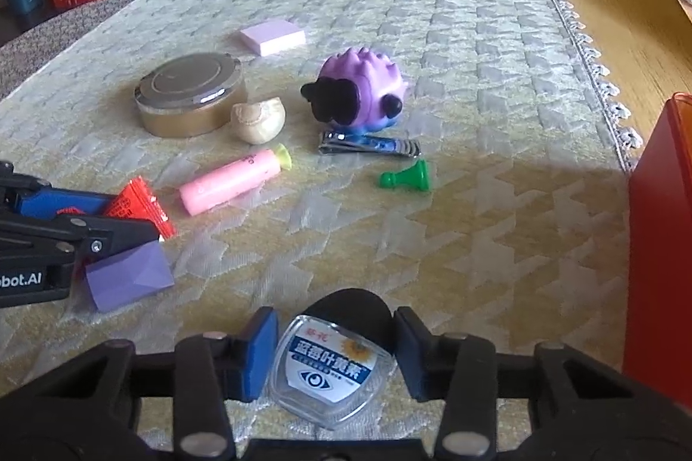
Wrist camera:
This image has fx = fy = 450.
[request] If objects are stored in an array ordered by image column, with index 0 at the left, which gets the last index: the purple toy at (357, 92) or the purple block at (138, 273)?
[reply] the purple toy
[request] Reading the objects left to right like words in a sentence, does the purple toy come after or before the orange wrapper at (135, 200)?
[reply] after
[request] Suppose the picture is shown in a mirror. Does the orange wrapper then appear on the left?
[reply] no
